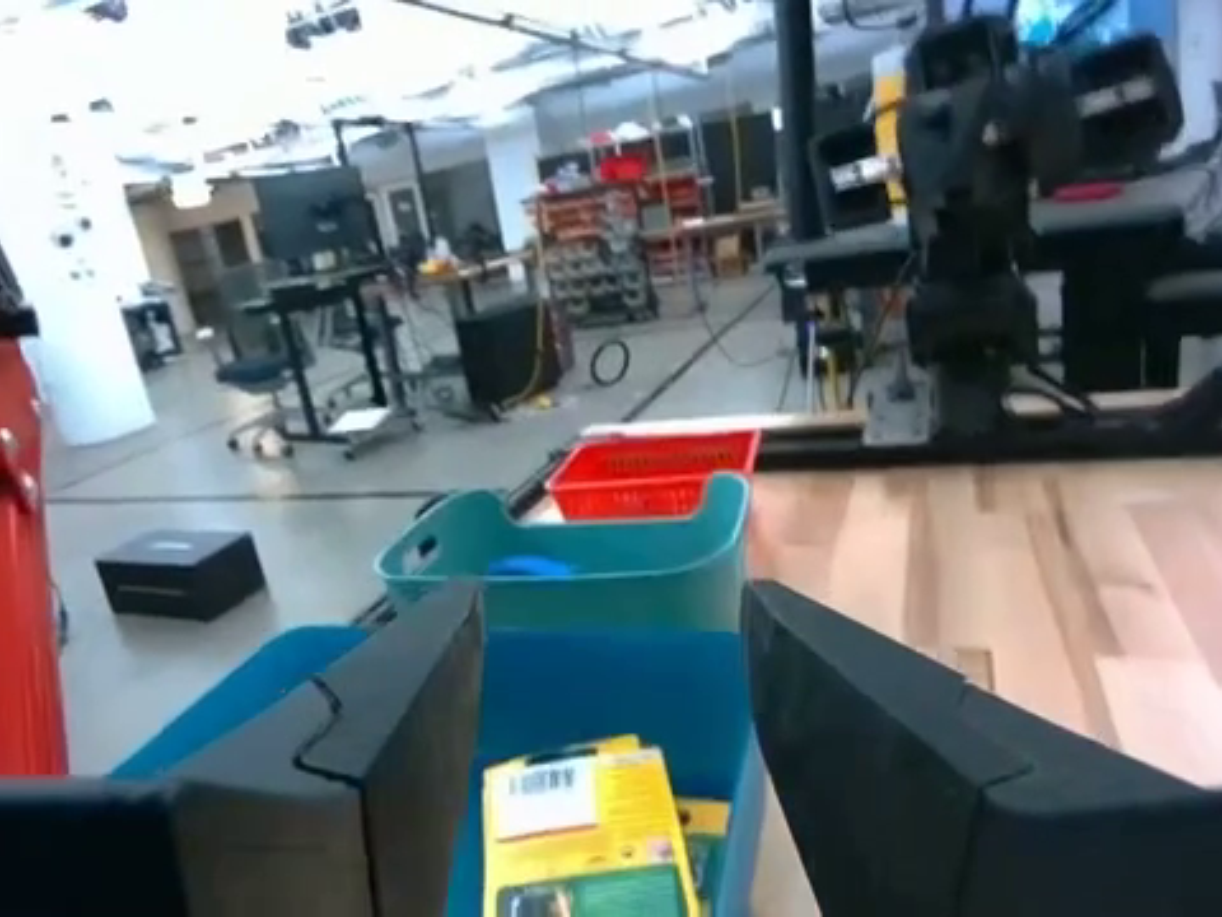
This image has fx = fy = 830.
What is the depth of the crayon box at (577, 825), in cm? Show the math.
Physical span ≈ 7.4 cm
Endpoints: (484, 825), (681, 825)
Apparent span = 681 - 484 = 197 px
Depth = focal length · physical span / apparent span = 830 · 7.4 / 197 = 31.2 cm
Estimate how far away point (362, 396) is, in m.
4.347
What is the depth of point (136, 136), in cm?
453.9
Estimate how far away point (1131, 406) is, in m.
0.658
